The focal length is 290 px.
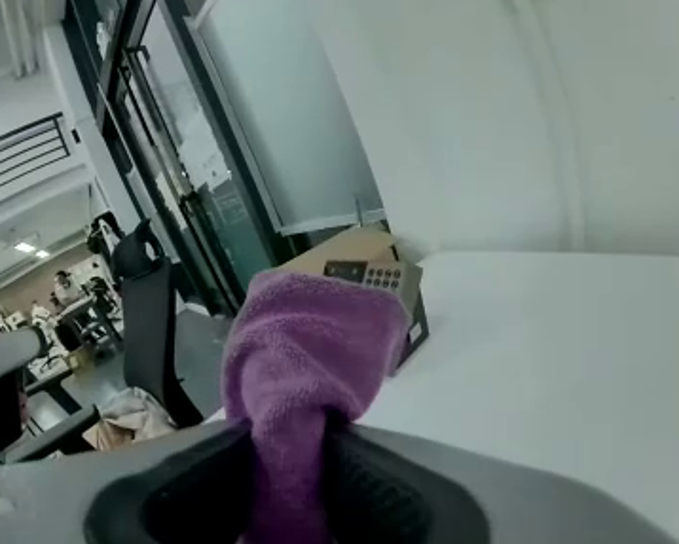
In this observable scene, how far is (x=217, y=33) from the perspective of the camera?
1103mm

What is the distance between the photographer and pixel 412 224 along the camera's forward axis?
24.71 inches

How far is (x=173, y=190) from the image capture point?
196.2 cm

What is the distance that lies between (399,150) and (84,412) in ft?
2.955

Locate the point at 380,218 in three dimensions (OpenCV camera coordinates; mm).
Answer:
(159, -204, 1113)

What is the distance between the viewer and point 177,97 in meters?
1.514

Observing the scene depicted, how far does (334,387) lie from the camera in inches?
3.66

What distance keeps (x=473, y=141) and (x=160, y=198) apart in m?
2.839

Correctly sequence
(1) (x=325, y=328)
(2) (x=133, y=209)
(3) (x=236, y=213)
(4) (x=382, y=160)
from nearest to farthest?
(1) (x=325, y=328)
(4) (x=382, y=160)
(3) (x=236, y=213)
(2) (x=133, y=209)

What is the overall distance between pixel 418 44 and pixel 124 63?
2515 millimetres

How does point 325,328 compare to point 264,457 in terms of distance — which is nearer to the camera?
point 264,457

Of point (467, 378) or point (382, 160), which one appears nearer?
point (467, 378)

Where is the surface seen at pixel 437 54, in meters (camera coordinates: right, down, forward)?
(0.184, -0.379, 0.439)

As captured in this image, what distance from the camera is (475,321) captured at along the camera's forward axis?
36.3 cm

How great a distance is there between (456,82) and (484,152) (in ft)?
0.429

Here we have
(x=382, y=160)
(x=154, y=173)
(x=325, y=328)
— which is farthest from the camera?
(x=154, y=173)

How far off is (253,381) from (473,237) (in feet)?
1.858

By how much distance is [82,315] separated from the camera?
2733 millimetres

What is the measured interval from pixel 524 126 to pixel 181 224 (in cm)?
262.7

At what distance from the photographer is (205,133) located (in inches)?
58.92

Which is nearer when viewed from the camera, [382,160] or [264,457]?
[264,457]

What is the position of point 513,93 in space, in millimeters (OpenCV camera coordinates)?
(291, -286, 407)

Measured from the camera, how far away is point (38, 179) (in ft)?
8.783
